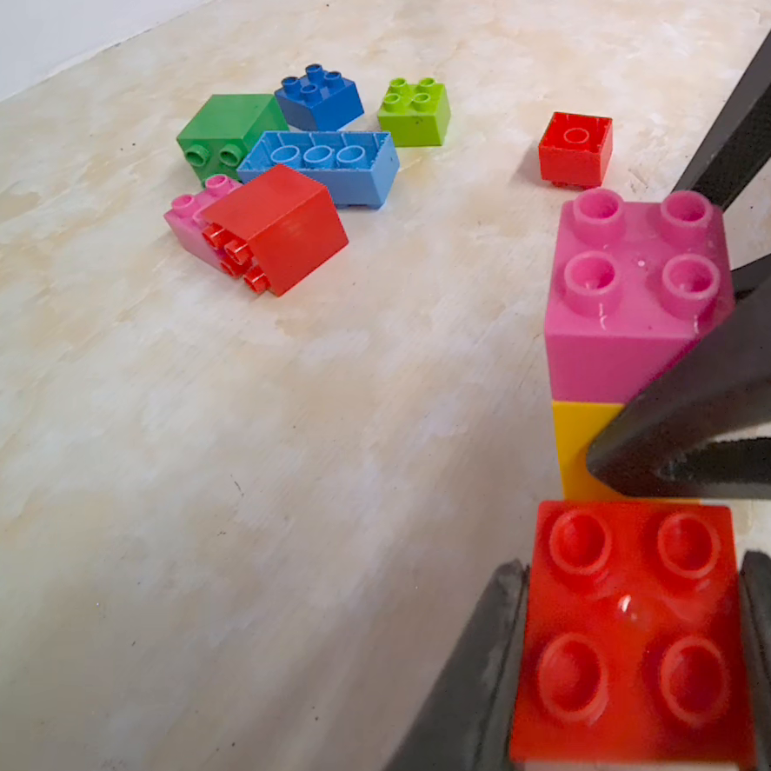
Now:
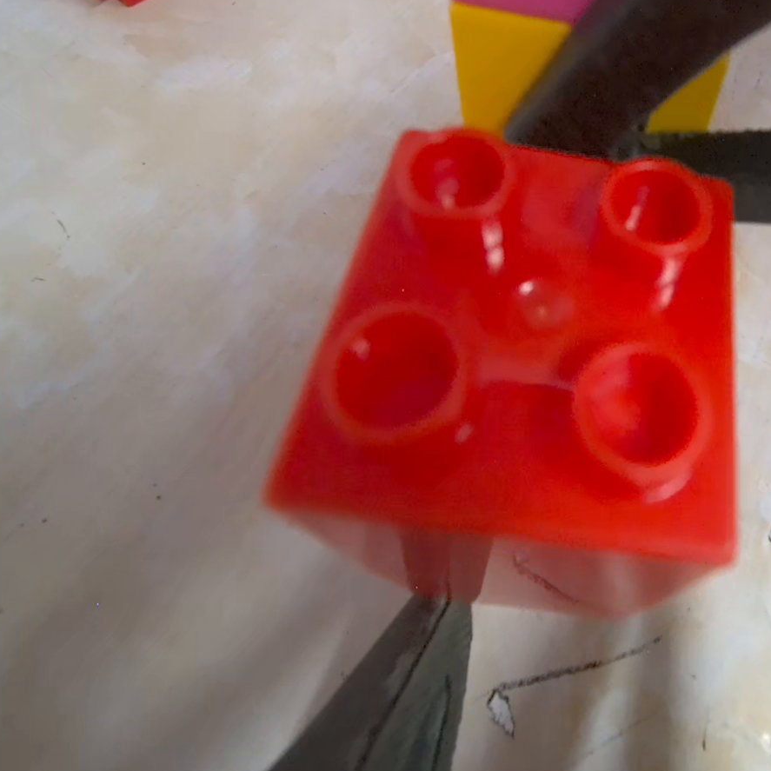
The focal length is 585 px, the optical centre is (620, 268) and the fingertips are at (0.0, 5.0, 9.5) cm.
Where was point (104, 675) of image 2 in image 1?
out of view
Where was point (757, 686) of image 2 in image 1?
out of view
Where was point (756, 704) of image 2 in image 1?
out of view
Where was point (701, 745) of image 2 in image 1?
out of view
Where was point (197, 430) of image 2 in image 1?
[343, 656]
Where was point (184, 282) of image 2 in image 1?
[328, 526]
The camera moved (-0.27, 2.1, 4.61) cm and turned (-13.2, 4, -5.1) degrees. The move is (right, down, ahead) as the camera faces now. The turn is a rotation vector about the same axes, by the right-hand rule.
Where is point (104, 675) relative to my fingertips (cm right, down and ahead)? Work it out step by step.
Same point in image 1: out of view, so can't triangulate
Estimated depth ≈ 10.6 cm
Right of the camera ≈ -9.4 cm
Down from the camera ≈ 6.9 cm
Offset = (right, down, depth) - fingertips = (-9.4, 6.9, 10.6) - (0.0, 5.0, 9.5) = (-9.4, 1.9, 1.1) cm
Would the fingertips close on that exact spot? no
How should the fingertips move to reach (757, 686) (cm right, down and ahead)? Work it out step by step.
Same point in image 1: out of view, so can't triangulate
Estimated depth ≈ 11.9 cm
Right of the camera ≈ 2.8 cm
Down from the camera ≈ 8.0 cm
Offset = (right, down, depth) - fingertips = (2.8, 8.0, 11.9) - (0.0, 5.0, 9.5) = (2.8, 3.0, 2.4) cm
Would the fingertips close on that exact spot? no
